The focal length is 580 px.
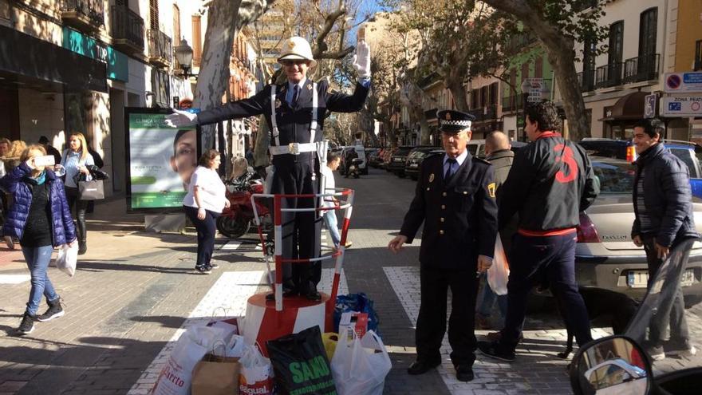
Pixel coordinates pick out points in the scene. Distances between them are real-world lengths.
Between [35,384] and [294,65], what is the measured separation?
288 cm

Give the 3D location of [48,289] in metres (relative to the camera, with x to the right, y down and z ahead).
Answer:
(-2.87, 0.87, 5.47)

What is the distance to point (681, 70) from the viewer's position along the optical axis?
21.4m

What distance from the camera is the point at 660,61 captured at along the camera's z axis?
22.8 meters

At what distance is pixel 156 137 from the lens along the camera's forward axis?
10.9 m

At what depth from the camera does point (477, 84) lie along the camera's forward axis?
50875 millimetres

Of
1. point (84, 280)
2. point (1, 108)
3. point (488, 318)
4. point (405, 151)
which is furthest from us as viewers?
point (405, 151)

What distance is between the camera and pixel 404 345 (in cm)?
480

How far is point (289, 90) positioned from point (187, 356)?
1.96m

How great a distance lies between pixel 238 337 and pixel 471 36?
2691cm

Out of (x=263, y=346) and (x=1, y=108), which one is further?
(x=1, y=108)

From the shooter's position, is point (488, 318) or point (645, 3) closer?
point (488, 318)

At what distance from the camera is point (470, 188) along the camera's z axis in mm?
3945

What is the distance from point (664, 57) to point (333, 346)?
2341 centimetres

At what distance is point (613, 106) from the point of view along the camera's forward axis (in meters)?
25.1

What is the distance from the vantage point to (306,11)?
25.6m

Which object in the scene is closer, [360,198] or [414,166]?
[360,198]

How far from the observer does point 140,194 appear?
1098cm

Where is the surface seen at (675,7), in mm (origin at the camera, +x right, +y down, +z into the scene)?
(12326, -7217, 21969)

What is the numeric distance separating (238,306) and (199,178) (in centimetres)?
217

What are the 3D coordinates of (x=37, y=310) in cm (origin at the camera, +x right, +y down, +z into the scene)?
(-289, 104, 533)

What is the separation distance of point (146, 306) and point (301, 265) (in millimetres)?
2631

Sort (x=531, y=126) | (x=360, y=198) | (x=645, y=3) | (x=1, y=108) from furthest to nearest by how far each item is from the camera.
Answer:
(x=645, y=3)
(x=360, y=198)
(x=1, y=108)
(x=531, y=126)
